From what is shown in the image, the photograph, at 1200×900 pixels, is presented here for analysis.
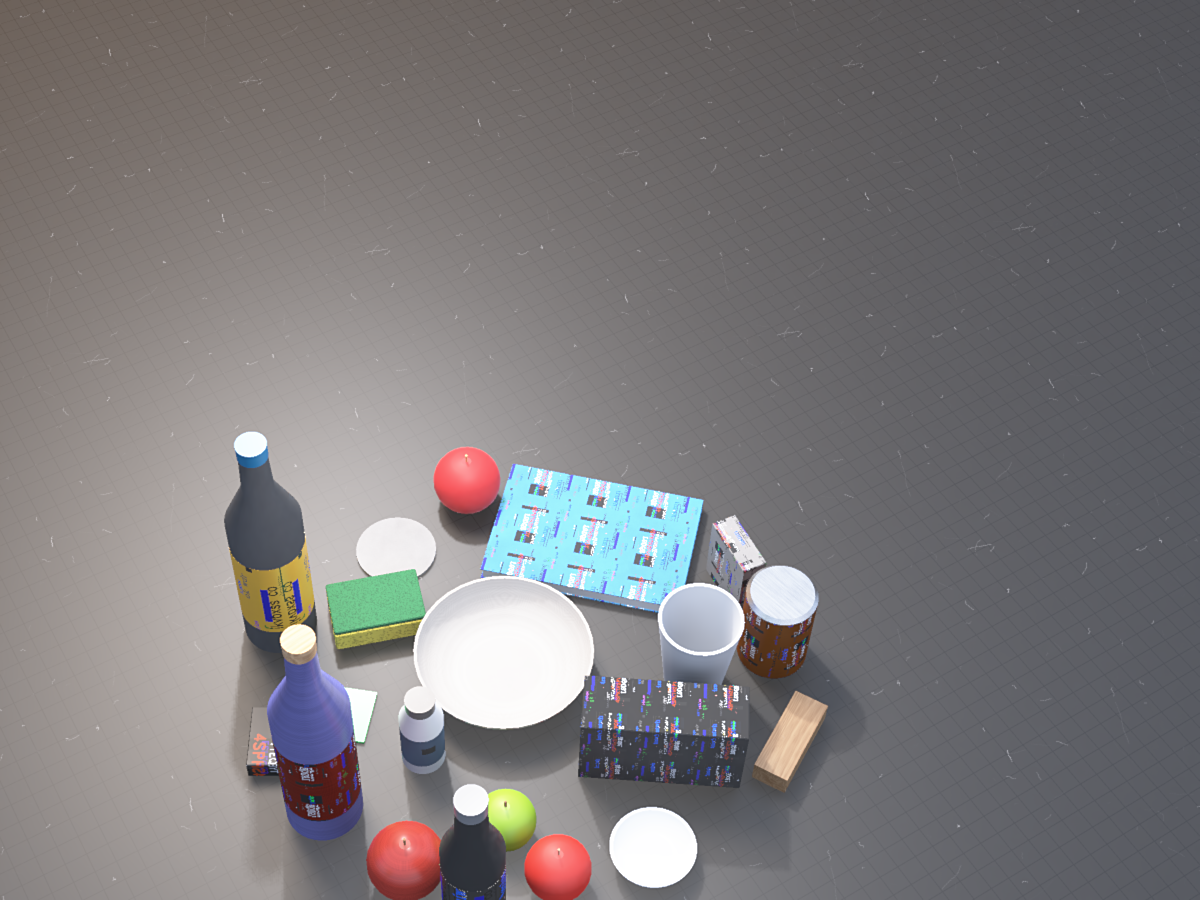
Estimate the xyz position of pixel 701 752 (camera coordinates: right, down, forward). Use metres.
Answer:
(0.099, 0.296, 1.818)

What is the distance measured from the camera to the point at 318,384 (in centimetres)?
218.3

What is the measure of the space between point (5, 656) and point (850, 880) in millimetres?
895

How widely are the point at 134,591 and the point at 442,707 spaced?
37.8cm

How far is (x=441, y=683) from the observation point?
1.92 meters

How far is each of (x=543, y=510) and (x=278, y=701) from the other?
479 millimetres

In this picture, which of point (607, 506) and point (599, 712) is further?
point (607, 506)

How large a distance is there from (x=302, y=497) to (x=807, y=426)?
1.928ft

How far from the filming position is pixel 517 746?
6.202ft

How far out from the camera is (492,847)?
5.382 ft

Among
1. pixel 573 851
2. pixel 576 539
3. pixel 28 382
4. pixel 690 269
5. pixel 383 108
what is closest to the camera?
pixel 573 851

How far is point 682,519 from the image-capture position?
205.8cm

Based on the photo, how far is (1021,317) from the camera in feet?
7.53

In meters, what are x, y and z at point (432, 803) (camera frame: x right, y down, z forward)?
(-0.166, 0.351, 1.846)

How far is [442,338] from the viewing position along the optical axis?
223.6cm

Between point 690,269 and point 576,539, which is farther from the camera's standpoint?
point 690,269

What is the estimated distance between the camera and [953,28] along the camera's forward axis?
8.675ft
